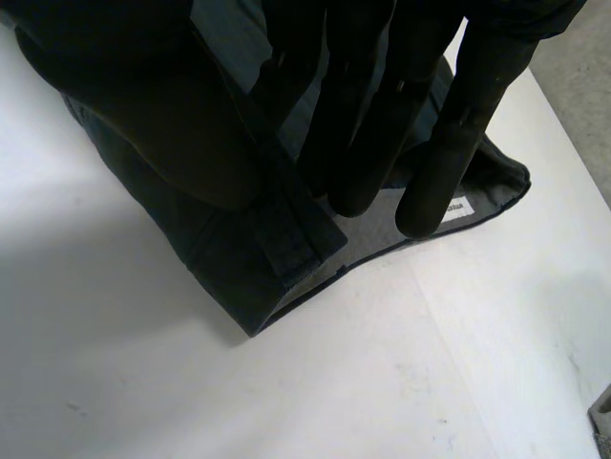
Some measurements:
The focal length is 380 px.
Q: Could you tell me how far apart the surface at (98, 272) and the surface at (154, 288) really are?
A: 23 mm.
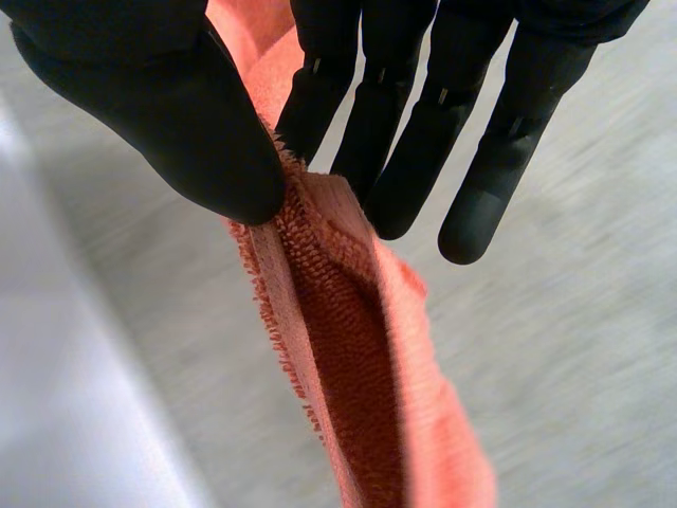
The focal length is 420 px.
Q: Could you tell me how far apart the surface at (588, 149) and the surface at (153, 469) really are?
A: 663 mm.
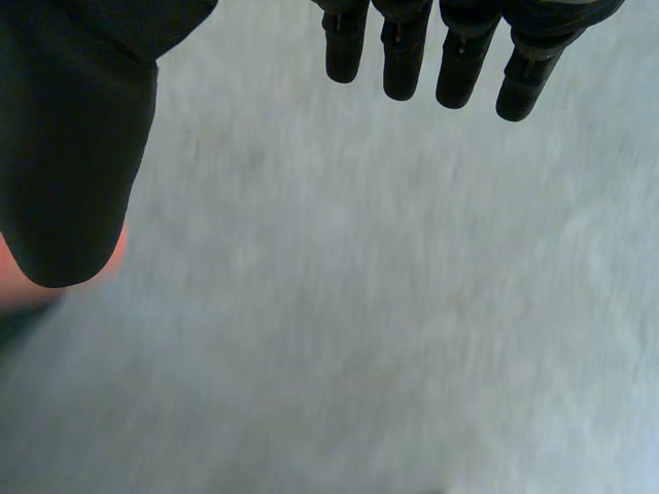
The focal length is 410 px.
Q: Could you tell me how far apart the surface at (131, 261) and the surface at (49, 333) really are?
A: 191 mm.
